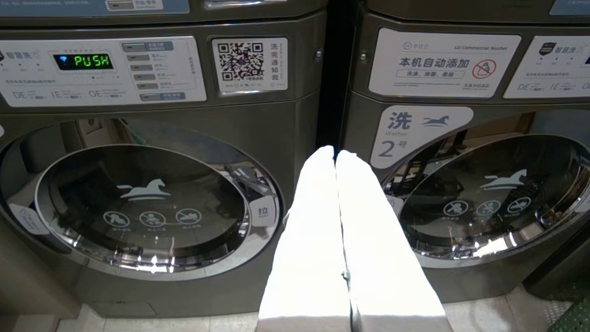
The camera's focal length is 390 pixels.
- more remote of the spot at pixel 524,295 and the spot at pixel 586,241: The spot at pixel 524,295
- camera range to the spot at pixel 116,17: 48.8 cm
- farther from viewpoint the spot at pixel 577,297 vs the spot at pixel 235,48: The spot at pixel 577,297
- the spot at pixel 207,154 distance from lens: 69.9 cm
- the spot at pixel 10,328 depth (from camera): 116.2 cm
